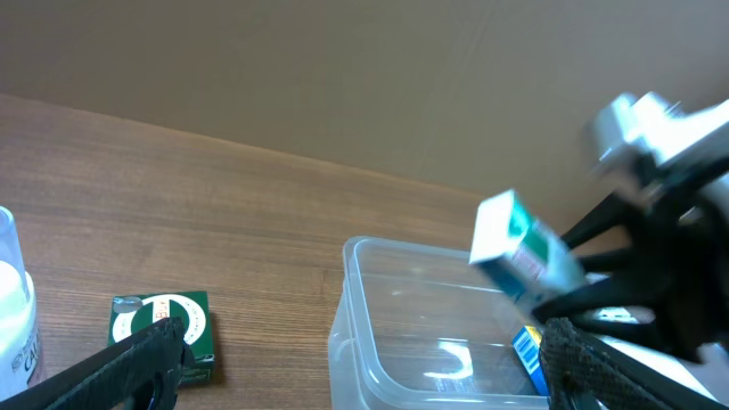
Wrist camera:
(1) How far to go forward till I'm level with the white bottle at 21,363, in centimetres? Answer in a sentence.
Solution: Counting only the direction the gripper points, the white bottle at 21,363 is ahead of the jaw tips by 3.8 cm.
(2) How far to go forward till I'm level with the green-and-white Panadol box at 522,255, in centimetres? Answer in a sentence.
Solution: Counting only the direction the gripper points, the green-and-white Panadol box at 522,255 is ahead of the jaw tips by 10.0 cm.
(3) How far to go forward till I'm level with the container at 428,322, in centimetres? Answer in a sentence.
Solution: Counting only the direction the gripper points, the container at 428,322 is ahead of the jaw tips by 19.4 cm.
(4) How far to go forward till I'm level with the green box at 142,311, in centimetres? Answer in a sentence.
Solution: Counting only the direction the gripper points, the green box at 142,311 is ahead of the jaw tips by 12.5 cm.
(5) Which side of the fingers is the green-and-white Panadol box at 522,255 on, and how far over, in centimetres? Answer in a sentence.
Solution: To line the gripper up with the green-and-white Panadol box at 522,255, it needs to move 8.7 cm to the right.
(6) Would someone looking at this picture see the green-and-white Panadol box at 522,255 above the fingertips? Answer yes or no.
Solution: Yes.
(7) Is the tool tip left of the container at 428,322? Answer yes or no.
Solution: Yes
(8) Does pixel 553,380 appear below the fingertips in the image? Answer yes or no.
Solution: Yes.
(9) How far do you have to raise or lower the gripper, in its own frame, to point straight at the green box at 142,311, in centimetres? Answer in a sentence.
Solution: For the arm to point straight at the green box at 142,311, its up/down shift in the gripper's own frame is 10.6 cm down.
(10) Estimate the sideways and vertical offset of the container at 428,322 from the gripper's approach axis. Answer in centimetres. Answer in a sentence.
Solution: To center the container at 428,322 on the tool axis, the gripper moves 6.0 cm to the right and 18.1 cm down.
